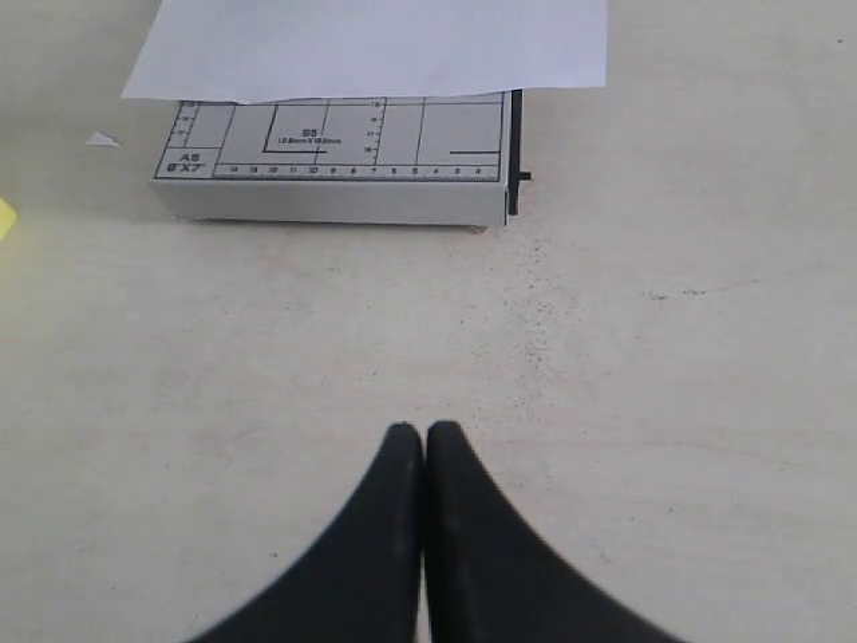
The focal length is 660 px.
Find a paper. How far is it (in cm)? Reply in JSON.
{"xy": [209, 50], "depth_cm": 37.3}
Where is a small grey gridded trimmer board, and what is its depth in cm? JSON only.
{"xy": [423, 161], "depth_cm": 31.6}
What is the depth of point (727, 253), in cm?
31.5
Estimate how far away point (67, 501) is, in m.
0.292
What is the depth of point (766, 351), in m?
0.290
